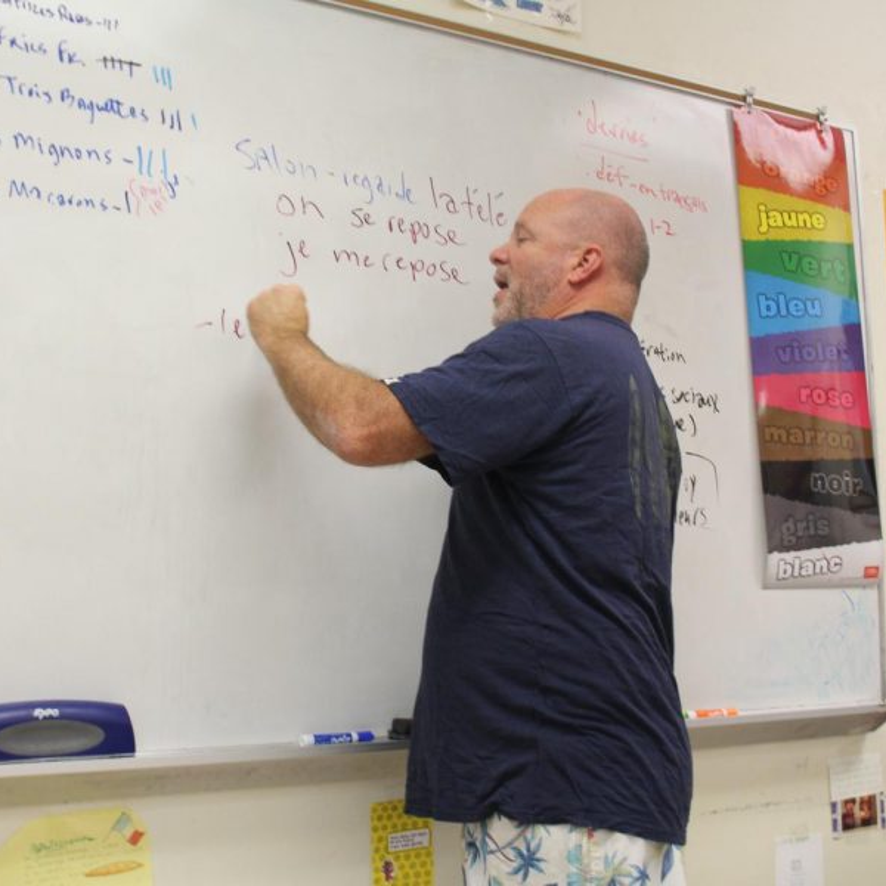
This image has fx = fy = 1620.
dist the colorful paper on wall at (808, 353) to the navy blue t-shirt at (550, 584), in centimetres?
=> 114.8 centimetres
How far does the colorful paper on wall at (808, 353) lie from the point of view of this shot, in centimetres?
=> 331.5 centimetres
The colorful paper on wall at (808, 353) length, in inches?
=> 37.8 inches
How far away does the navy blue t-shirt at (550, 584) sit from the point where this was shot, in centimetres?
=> 243.8 centimetres
